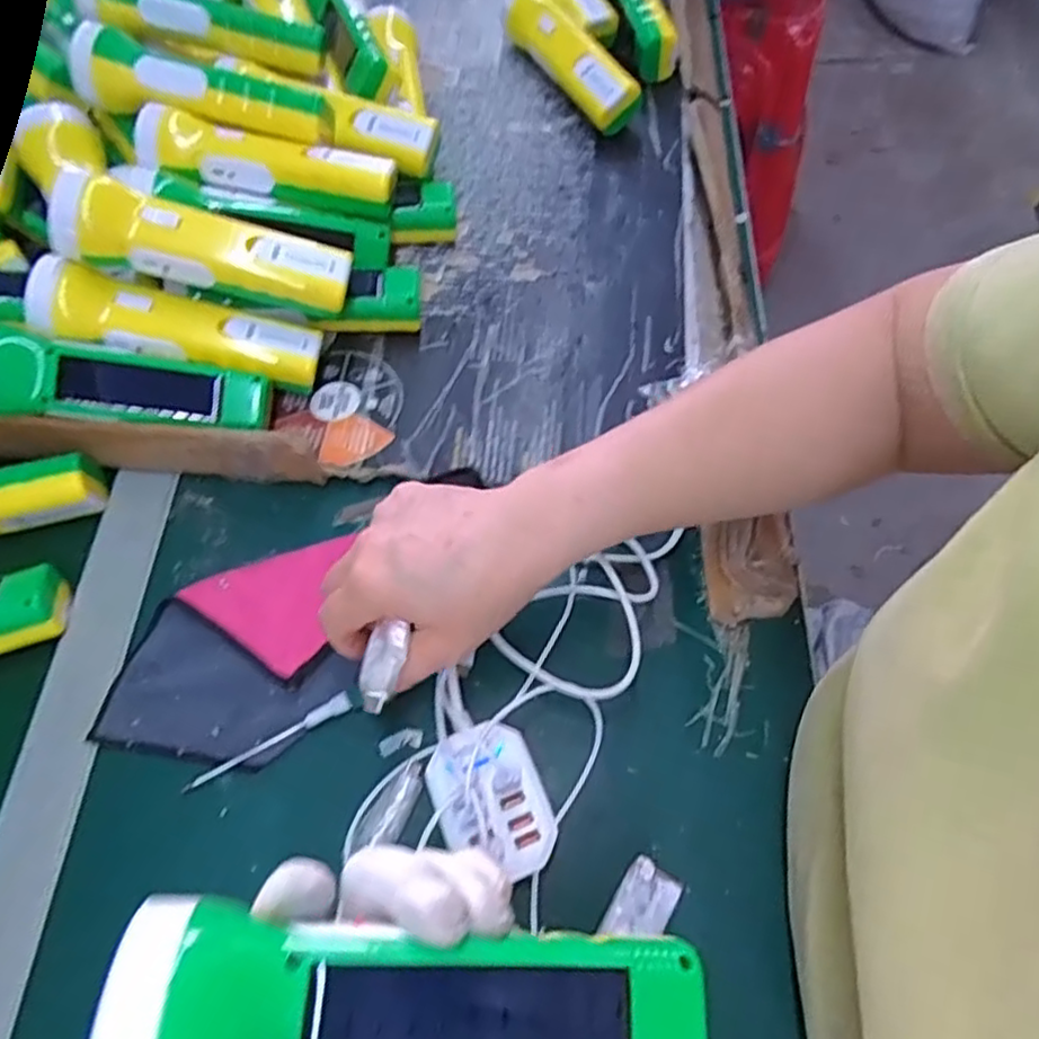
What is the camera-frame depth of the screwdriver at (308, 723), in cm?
39.6
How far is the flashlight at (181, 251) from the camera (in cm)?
45.6
